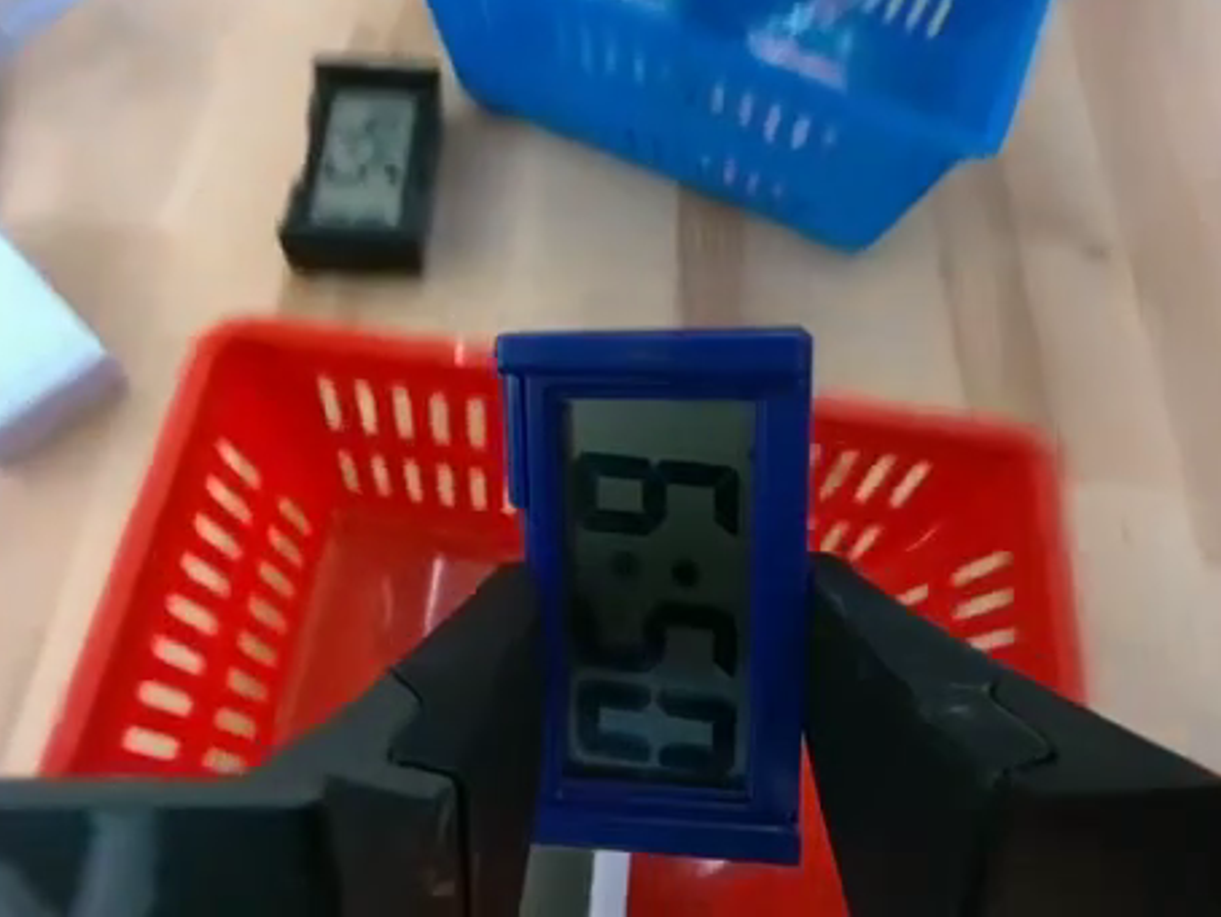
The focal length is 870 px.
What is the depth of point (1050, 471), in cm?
15.0
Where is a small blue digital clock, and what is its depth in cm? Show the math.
Position in the image: (652, 582)
Endpoints: (653, 332), (653, 853)
Size in the image = 853 - 332 = 521 px
Real size ≈ 5.8 cm
Depth = focal length · real size / size in the image = 870 · 5.8 / 521 = 9.7 cm
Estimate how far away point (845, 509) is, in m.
0.177
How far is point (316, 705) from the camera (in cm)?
17.7
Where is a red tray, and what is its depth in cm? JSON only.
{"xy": [264, 525], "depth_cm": 16.7}
